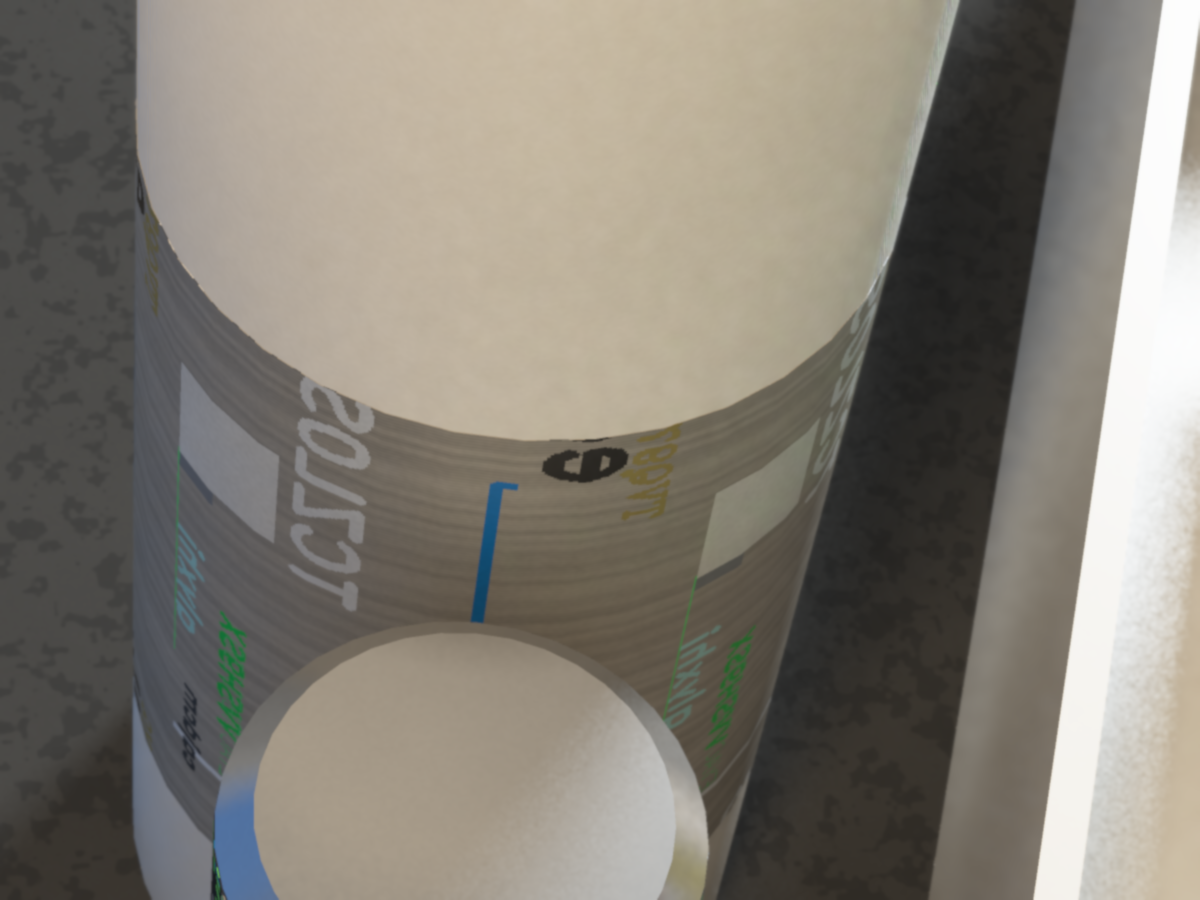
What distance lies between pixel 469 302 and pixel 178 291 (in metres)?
0.05

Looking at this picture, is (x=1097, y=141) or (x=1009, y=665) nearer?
(x=1009, y=665)

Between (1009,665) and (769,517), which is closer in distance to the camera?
(769,517)

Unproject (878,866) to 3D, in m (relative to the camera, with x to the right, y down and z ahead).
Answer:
(0.041, 0.062, 0.552)

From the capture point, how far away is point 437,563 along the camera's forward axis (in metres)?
0.42

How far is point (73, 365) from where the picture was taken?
23.21 inches

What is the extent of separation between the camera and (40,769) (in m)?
0.55

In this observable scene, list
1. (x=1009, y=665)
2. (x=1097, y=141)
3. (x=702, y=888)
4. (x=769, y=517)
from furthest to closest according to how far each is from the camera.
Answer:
(x=1097, y=141)
(x=1009, y=665)
(x=769, y=517)
(x=702, y=888)

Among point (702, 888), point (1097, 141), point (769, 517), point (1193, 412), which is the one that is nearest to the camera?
point (702, 888)

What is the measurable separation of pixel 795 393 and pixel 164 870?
0.493 feet

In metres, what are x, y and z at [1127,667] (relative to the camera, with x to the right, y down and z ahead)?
(0.081, 0.033, 0.574)

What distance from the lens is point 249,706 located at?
462 mm

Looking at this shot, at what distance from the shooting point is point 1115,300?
47.1cm

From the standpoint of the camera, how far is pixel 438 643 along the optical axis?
40.8 cm

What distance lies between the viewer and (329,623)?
1.432 ft

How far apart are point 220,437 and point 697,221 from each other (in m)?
0.08

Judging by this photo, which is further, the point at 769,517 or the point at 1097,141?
the point at 1097,141

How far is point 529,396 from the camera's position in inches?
15.47

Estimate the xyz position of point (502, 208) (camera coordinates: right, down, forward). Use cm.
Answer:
(-1.0, -2.4, 36.8)

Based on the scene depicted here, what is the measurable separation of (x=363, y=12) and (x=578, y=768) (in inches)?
3.64

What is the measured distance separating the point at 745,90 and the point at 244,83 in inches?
2.02

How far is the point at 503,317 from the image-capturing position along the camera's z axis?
1.254 feet

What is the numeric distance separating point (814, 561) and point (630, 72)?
239 mm
